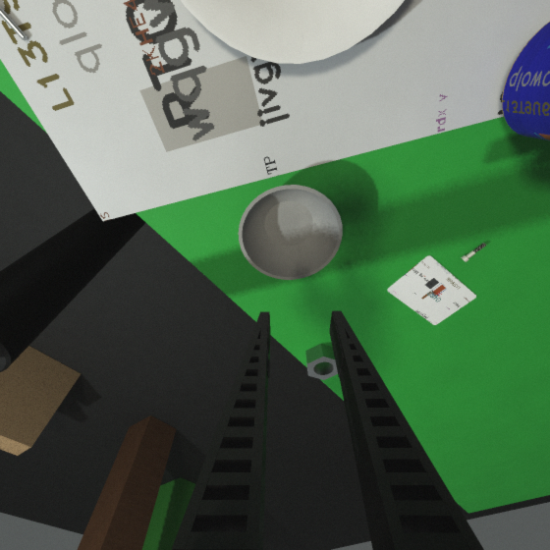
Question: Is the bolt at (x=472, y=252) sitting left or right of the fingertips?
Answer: right

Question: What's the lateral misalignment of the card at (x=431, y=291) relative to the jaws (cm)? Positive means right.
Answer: +15.3

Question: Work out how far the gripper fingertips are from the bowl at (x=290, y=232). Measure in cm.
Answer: 13.1

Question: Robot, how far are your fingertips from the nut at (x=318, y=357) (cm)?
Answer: 20.5

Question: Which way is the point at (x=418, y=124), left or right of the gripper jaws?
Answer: right

